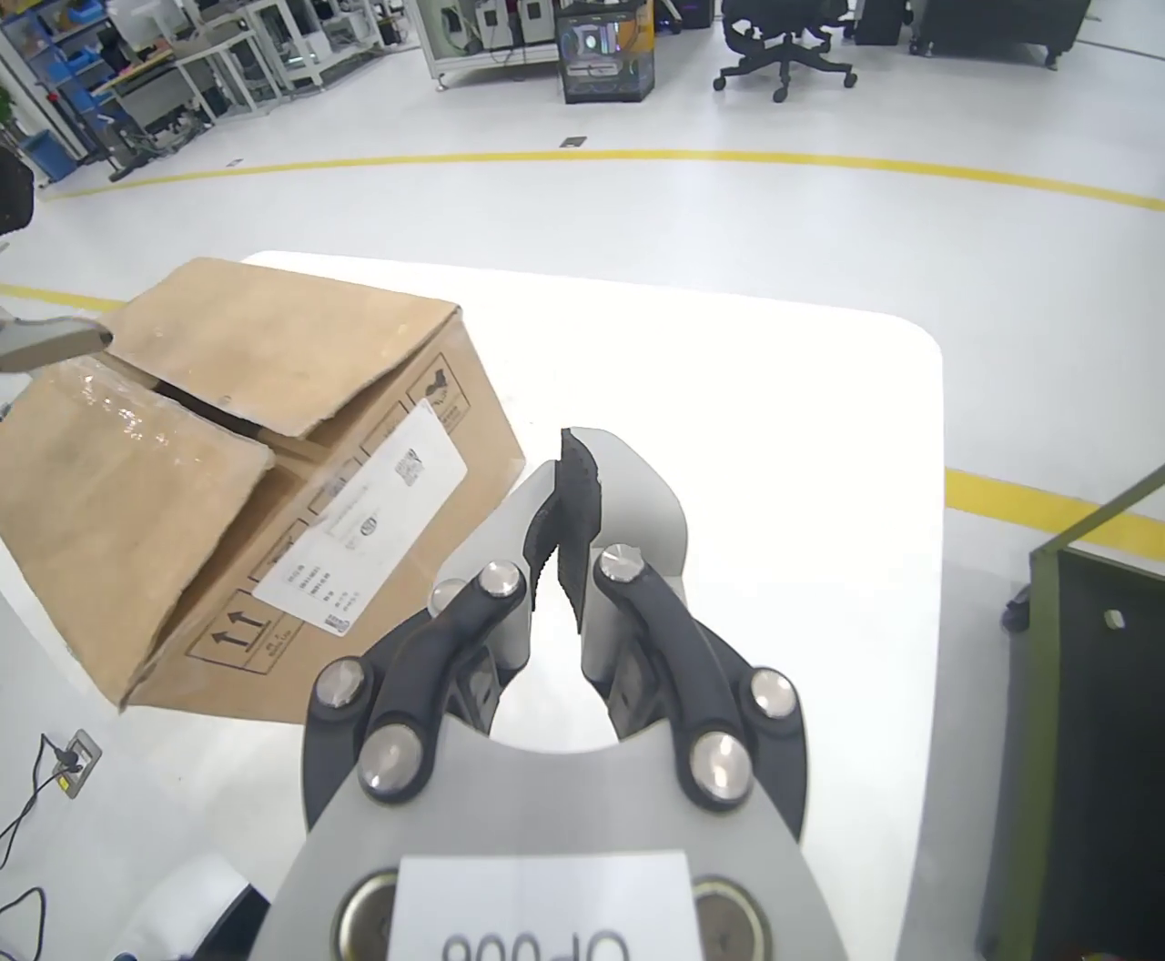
> The white label, length end to end?
0.130 metres
